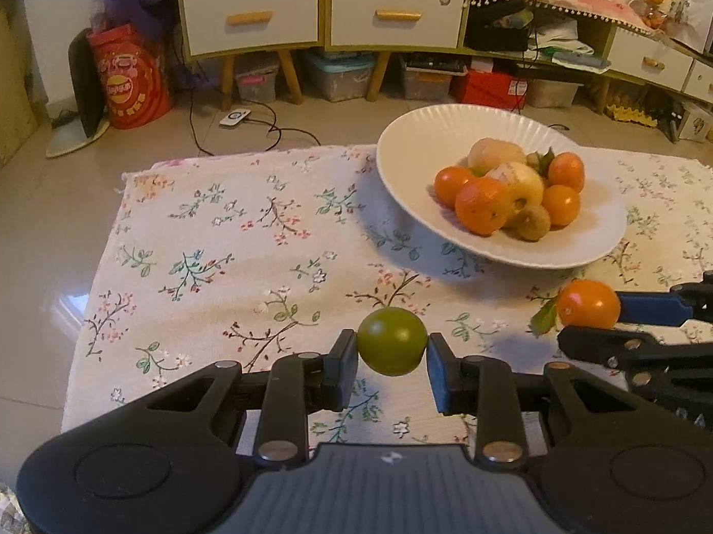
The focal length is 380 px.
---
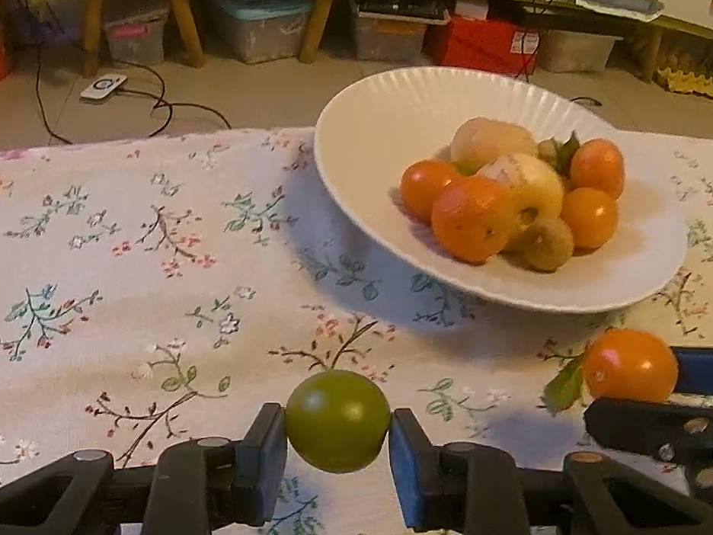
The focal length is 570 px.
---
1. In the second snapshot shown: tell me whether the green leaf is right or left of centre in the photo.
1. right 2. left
1
